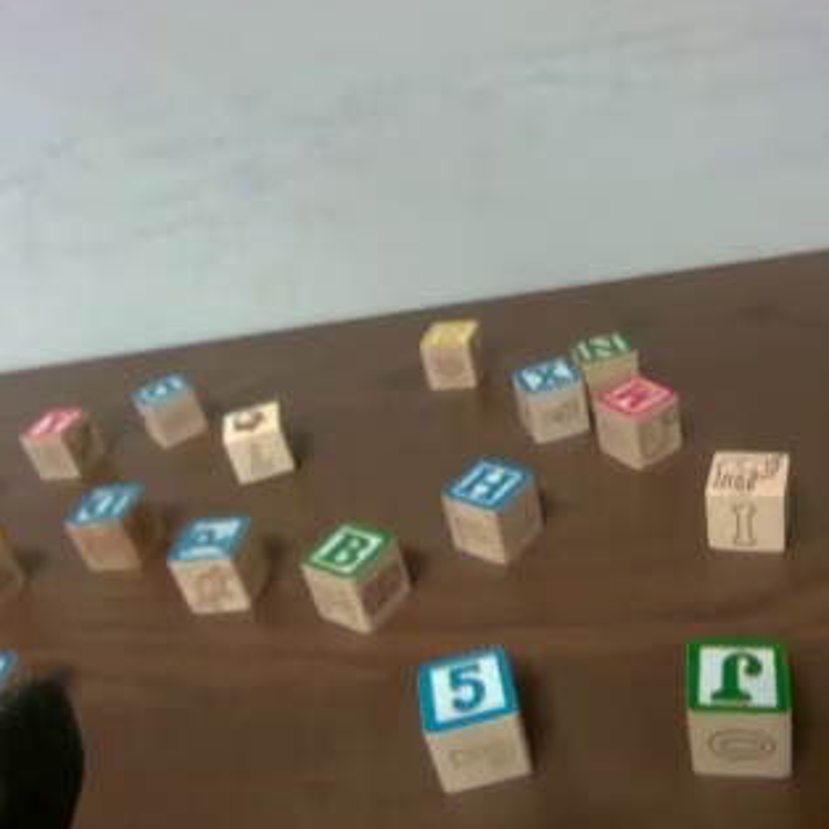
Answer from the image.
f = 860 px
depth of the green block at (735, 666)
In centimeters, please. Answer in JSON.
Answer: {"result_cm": 26.4}
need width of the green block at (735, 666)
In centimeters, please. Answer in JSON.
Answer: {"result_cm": 3.0}
